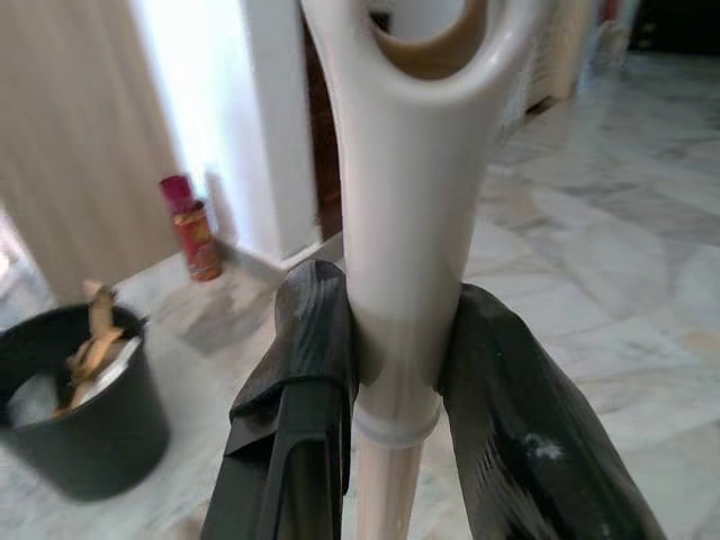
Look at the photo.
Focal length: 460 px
> Could you estimate how far the cream broom handle at pixel (411, 225) is from the camera (inches)? Number only.
2.6
> Estimate how far from the lens the spot at (106, 459) is. (in inches) Number only.
32.0
> Report the depth value at the spot at (378, 217). (in inches) Number only.
2.7
